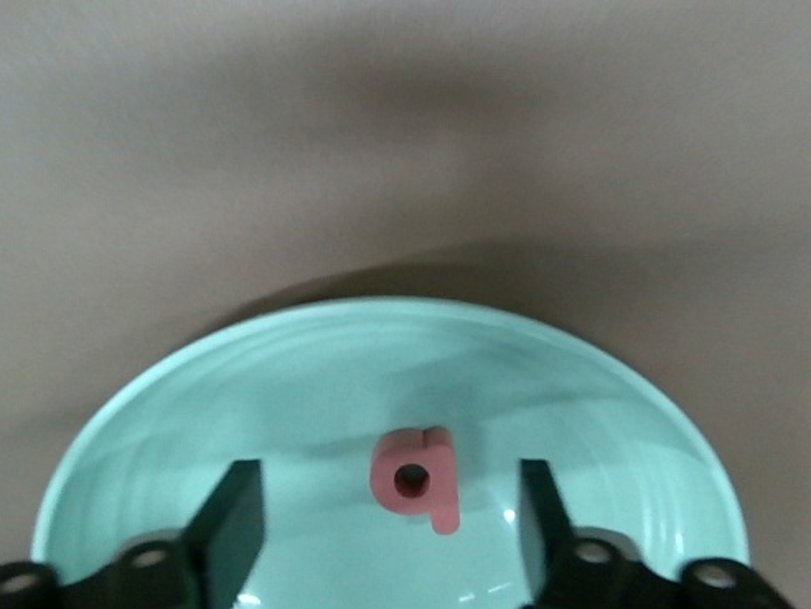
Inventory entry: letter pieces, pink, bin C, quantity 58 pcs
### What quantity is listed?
58 pcs

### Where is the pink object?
In the turquoise dish

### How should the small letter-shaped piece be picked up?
Grip it gently by its opposite sides and lift it straight up so it doesn't slide on the glossy surface.

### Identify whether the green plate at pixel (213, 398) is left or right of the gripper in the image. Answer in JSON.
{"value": "left"}

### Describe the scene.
A glossy turquoise dish rests on a plain greyish-brown surface, with a small pink letter-shaped piece in it. Two dark gripper fingers reach in from the bottom of the view, one on each side of the piece.

